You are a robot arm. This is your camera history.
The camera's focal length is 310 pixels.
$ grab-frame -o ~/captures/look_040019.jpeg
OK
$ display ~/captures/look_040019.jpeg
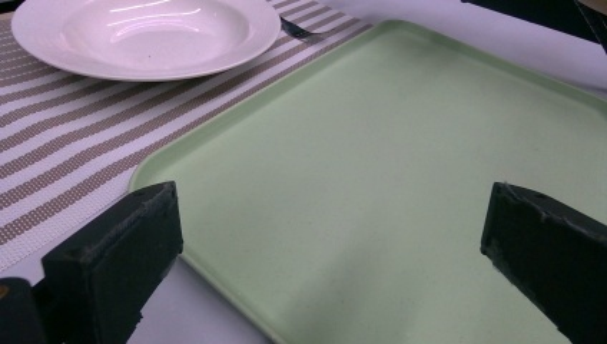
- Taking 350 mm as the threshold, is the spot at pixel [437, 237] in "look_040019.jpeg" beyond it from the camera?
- Nope.
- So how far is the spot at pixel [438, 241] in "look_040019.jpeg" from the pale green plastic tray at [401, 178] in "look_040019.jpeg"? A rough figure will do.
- I'd say 51 mm.
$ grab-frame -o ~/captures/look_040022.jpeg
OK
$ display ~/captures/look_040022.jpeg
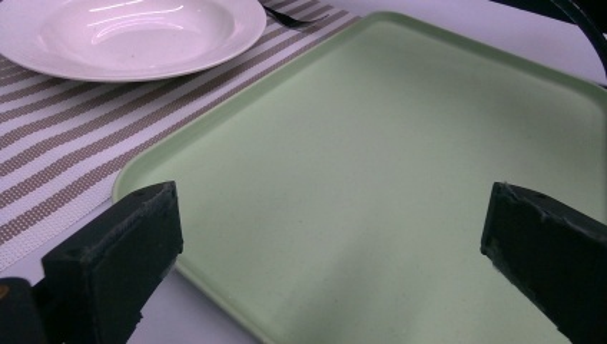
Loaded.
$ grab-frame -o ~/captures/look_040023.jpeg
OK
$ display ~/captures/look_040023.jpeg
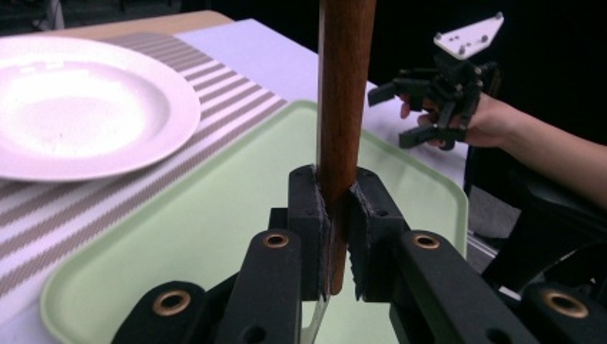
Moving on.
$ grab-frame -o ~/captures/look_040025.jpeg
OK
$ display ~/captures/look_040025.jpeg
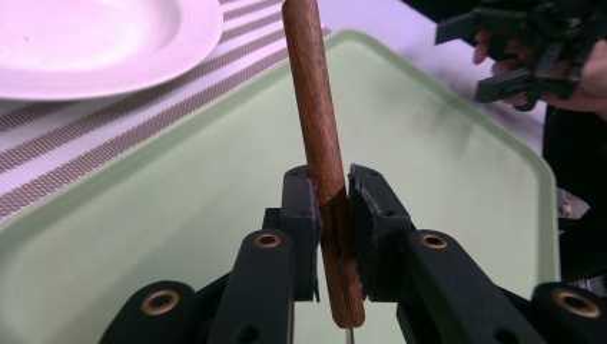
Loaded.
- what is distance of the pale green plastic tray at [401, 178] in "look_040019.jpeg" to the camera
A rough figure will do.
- I'd say 223 mm.
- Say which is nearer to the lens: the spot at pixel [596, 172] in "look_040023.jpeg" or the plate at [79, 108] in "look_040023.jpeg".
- The plate at [79, 108] in "look_040023.jpeg" is closer.
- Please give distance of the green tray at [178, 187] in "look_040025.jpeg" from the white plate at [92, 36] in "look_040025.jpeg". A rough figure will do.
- I'd say 133 mm.
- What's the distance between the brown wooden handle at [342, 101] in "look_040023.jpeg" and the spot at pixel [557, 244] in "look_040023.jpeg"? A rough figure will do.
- 509 mm
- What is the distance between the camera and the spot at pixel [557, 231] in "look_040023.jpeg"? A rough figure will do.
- 422 mm or so.
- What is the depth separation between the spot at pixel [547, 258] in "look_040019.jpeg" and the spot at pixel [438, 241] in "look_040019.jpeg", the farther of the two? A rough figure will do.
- That's about 122 mm.
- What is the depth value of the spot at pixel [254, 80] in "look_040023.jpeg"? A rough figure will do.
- Close to 471 mm.
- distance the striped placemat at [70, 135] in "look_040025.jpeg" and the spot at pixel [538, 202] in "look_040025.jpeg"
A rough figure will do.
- The distance is about 378 mm.
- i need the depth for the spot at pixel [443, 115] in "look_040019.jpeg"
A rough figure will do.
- That's 281 mm.
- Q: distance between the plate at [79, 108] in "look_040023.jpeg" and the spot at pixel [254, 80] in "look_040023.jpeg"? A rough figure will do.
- 234 mm or so.
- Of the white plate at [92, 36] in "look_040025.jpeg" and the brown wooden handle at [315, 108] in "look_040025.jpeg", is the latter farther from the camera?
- Nope.
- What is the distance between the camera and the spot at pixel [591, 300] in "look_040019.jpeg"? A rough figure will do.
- Around 61 mm.
